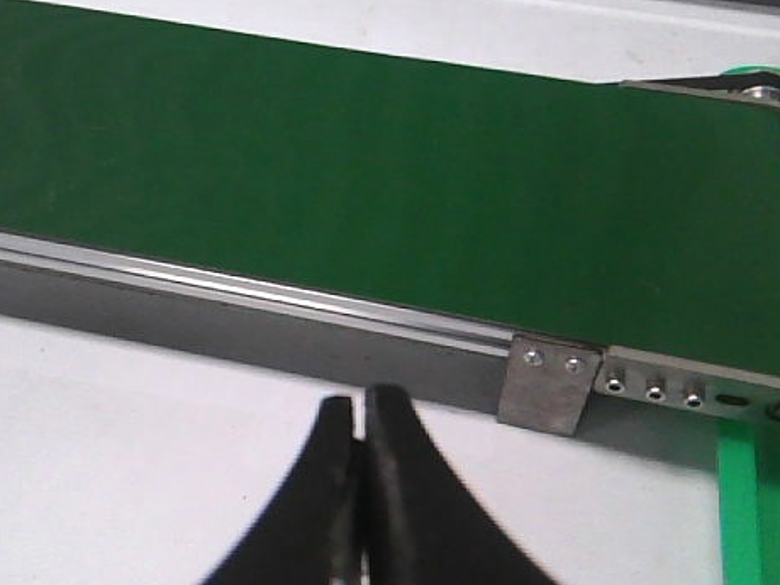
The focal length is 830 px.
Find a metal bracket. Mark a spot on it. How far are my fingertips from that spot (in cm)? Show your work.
Where the fingertips would meet: pixel (377, 457), depth ≈ 11.7 cm
Metal bracket: pixel (551, 373), depth ≈ 32.3 cm
Ahead = object depth - fingertip depth = 32.3 - 11.7 = 20.6 cm
Right of the fingertips ≈ 7.3 cm
Down from the fingertips ≈ 2.5 cm
Total distance = √(ahead² + right² + down²) = √(20.6² + 7.3² + 2.5²) = 22.0 cm
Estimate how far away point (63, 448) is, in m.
0.36
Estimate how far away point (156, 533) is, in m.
0.34
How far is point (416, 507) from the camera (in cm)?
8.1
